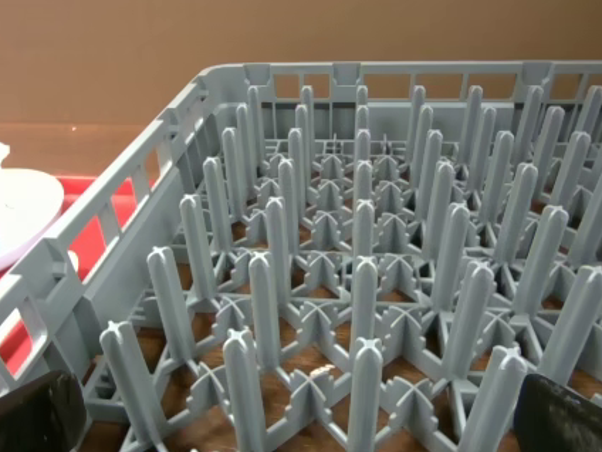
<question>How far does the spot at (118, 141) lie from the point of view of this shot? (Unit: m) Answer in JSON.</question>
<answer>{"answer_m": 0.590}</answer>
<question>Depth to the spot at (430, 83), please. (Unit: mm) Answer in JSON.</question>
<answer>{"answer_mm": 511}</answer>
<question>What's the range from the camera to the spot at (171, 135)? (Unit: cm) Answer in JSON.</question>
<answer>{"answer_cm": 38.8}</answer>
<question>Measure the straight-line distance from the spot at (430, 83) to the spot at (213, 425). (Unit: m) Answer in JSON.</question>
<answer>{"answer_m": 0.421}</answer>
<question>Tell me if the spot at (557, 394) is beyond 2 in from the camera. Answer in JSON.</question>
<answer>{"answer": true}</answer>
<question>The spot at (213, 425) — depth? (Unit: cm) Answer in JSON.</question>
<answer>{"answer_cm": 24.3}</answer>
